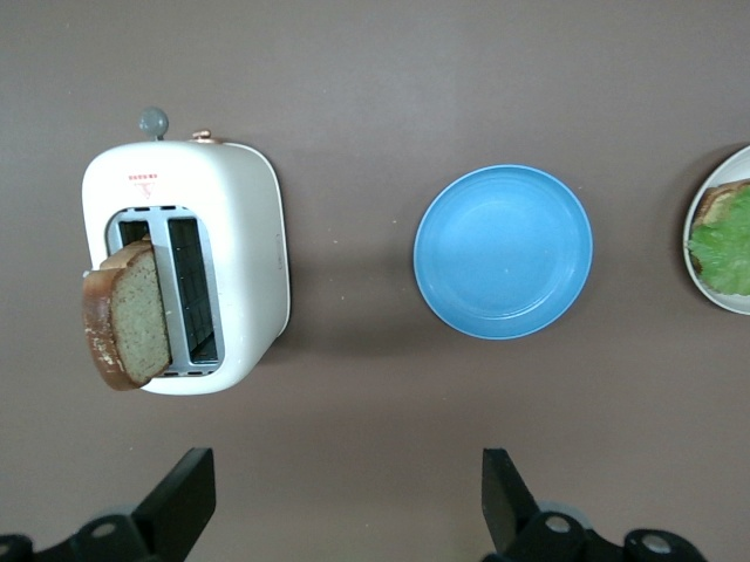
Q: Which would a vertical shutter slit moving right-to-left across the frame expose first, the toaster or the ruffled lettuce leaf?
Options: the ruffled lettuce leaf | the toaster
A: the ruffled lettuce leaf
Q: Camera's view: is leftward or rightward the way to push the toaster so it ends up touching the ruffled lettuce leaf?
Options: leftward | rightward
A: rightward
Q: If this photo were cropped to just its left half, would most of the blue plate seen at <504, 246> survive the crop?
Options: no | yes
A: no
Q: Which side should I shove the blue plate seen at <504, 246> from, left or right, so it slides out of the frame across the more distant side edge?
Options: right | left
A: right
